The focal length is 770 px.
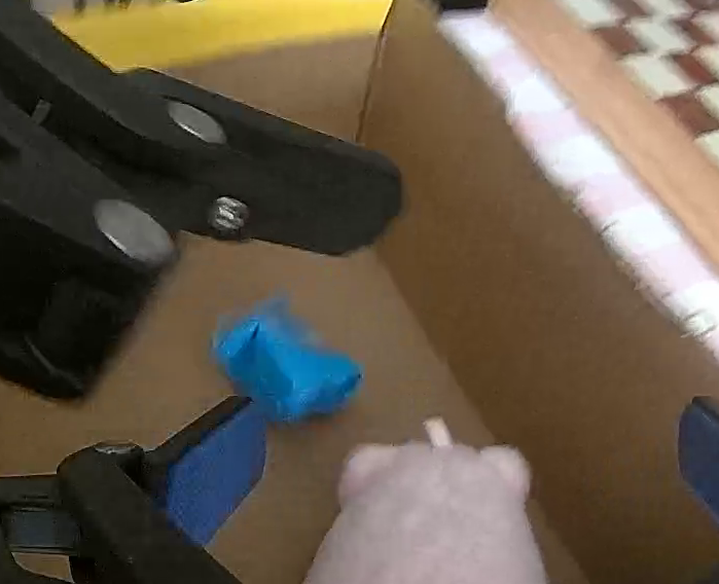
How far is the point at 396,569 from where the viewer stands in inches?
6.95

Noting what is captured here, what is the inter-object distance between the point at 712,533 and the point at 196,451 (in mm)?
137

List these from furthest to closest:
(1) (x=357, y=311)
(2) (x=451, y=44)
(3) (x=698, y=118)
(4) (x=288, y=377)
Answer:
(3) (x=698, y=118)
(1) (x=357, y=311)
(4) (x=288, y=377)
(2) (x=451, y=44)

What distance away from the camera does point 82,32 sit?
0.21 m

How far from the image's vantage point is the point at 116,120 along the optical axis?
0.08 meters

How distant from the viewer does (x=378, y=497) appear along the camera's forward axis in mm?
198

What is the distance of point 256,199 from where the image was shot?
9.8 centimetres

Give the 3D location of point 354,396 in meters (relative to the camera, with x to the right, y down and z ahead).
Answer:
(-0.002, 0.038, 0.281)

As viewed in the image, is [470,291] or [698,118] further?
[698,118]

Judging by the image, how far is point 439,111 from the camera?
0.25 metres

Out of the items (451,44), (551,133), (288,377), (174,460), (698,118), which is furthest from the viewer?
(551,133)

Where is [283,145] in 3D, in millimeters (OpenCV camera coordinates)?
(-10, -19, 99)

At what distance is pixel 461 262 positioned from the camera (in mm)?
259

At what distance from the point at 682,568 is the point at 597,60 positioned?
0.918 feet

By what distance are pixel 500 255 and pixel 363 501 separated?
8.8cm

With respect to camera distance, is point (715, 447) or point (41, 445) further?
point (41, 445)

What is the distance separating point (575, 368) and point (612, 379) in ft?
0.05

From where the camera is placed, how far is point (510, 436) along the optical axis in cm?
26.2

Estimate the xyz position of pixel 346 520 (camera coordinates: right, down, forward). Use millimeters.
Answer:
(-5, 61, 198)

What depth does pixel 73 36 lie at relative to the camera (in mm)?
209

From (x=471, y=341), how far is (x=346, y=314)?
0.06 m

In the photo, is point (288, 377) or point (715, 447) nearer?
point (715, 447)

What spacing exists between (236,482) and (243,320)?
0.496 feet
